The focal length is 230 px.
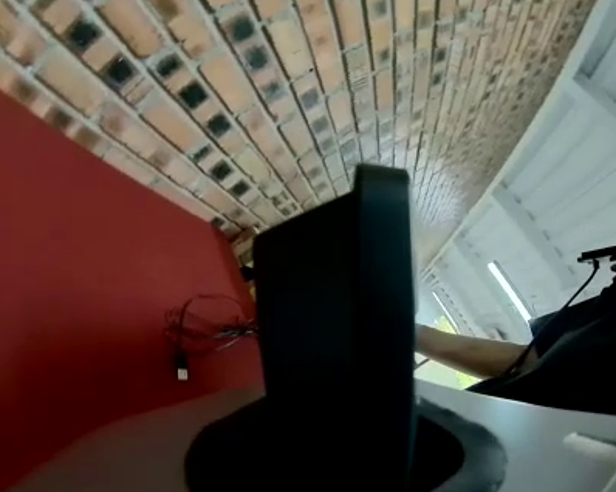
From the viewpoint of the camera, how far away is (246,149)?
49.8 centimetres

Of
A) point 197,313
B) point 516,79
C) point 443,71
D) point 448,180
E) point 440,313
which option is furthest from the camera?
point 440,313

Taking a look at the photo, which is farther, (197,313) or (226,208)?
(226,208)

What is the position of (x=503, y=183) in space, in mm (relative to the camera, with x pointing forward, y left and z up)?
(2118, -2235, 778)

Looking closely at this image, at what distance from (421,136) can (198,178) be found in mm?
725

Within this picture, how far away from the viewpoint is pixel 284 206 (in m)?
0.728

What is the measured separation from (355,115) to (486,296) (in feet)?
16.223

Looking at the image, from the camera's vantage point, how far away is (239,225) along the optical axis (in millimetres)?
697

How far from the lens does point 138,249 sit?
1.094ft

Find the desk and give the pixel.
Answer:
(129, 488)

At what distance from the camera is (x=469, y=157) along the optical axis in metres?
1.054

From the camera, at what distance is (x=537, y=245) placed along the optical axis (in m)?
1.872

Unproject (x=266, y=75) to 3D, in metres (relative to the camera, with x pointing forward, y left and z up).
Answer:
(0.379, 0.082, 0.310)

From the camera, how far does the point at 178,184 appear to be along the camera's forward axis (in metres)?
0.483

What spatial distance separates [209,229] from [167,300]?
0.304 m

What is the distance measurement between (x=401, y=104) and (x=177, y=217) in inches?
25.16

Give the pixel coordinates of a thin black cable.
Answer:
(198, 330)

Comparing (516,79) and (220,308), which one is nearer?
(220,308)

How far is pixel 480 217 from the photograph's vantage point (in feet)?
9.296
